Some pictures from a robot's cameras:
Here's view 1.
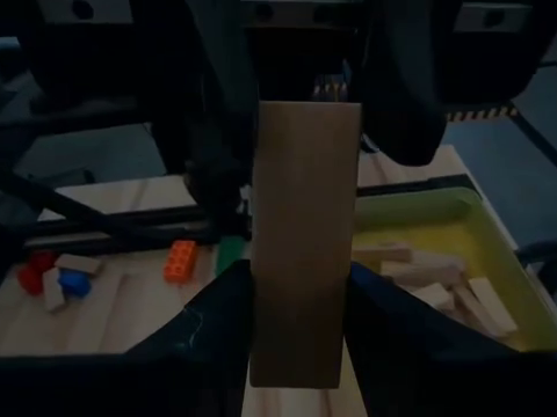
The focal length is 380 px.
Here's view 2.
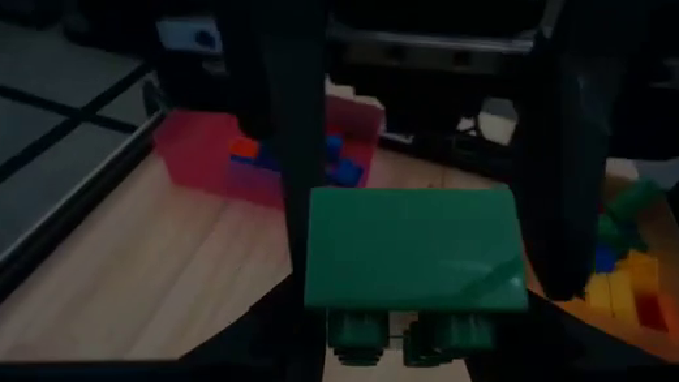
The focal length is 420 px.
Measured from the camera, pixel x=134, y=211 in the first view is 629 mm away.
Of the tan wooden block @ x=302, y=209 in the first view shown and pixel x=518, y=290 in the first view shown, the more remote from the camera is pixel x=518, y=290 in the first view shown.
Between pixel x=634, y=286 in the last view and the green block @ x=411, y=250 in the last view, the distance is 520 mm.
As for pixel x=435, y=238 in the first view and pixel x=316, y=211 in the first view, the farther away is pixel x=435, y=238 in the first view.
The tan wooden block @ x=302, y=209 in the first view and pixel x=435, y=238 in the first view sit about 513 mm from each other.
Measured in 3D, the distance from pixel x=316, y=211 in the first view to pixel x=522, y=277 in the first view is 471 mm.
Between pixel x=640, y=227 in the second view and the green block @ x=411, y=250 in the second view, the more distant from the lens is pixel x=640, y=227 in the second view.
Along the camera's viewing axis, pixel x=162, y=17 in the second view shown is 136 mm out.
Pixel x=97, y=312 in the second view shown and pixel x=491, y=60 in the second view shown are 417 mm apart.
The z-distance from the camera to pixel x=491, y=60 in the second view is 128 mm.
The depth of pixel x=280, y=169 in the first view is 91 mm.
